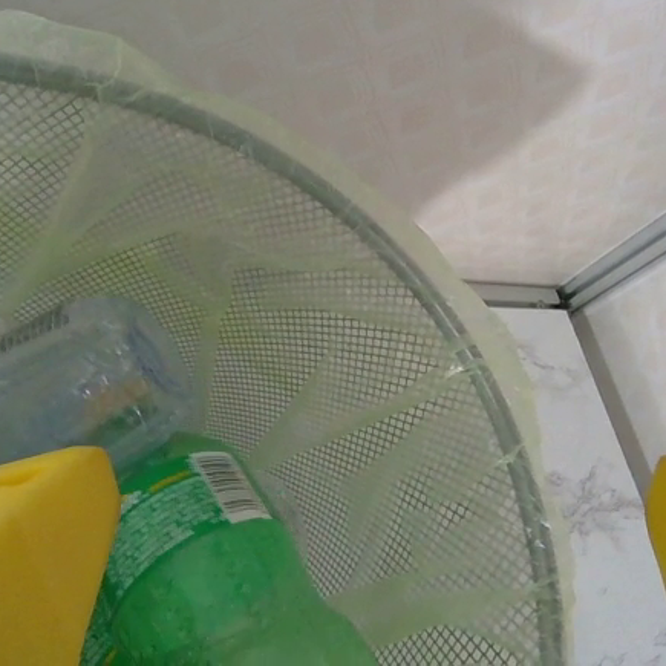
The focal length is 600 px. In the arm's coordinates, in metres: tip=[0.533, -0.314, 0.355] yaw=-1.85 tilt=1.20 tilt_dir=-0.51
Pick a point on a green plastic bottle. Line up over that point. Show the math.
Green plastic bottle: at (205, 582)
Going straight down, the gripper lands at: (214, 571)
Gap right in the picture ~ -0.002 m
Gap up in the picture ~ -0.003 m
Picture right, in the arm's axes = (cos(yaw), sin(yaw)) = (cos(-1.85), sin(-1.85)) = (-0.276, -0.961)
Picture up, in the arm's axes = (-sin(yaw), cos(yaw)) = (0.961, -0.276)
Move = gap right * picture right + gap up * picture up = -0.002 * (-0.276, -0.961) + (-0.003) * (0.961, -0.276) = (-0.002, 0.003) m
Goal = tip + move = (0.533, -0.314) + (-0.002, 0.003) = (0.531, -0.311) m
Length of the move = sqrt((-0.002)**2 + 0.003**2) = 0.004 m
Lined up already (within 0.02 m)? 0.004 < 0.02, so yes
